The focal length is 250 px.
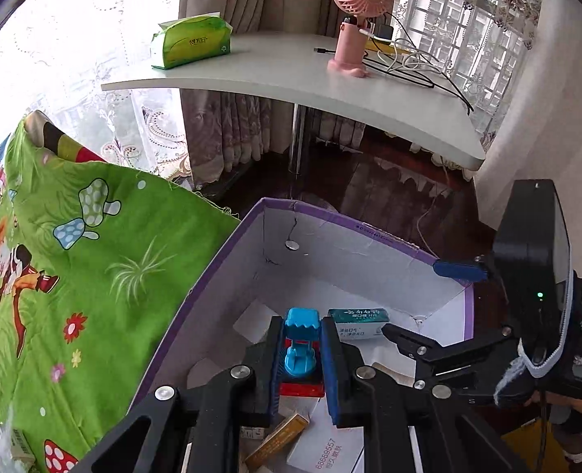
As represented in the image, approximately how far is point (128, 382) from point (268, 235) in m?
0.217

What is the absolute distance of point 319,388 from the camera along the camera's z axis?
12.2 cm

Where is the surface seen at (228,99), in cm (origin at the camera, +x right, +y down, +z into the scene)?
(-22.9, -50.1, 80.3)

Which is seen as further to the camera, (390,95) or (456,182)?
(456,182)

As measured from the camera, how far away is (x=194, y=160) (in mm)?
881

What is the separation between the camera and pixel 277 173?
1.187 m

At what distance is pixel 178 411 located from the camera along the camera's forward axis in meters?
0.059

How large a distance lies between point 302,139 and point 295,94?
440mm

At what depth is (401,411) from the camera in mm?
53

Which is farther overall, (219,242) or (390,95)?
(390,95)

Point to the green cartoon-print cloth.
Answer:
[80,269]

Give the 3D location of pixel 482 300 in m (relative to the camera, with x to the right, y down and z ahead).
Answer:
(0.822, 0.256, 0.827)

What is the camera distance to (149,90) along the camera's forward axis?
2.021 feet

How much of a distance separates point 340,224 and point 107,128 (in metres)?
0.664

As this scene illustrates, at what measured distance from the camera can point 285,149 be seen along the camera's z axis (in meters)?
1.226

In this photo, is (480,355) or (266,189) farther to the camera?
(266,189)

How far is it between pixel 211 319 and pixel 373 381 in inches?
7.59

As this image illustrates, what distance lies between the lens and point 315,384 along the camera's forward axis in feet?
0.399
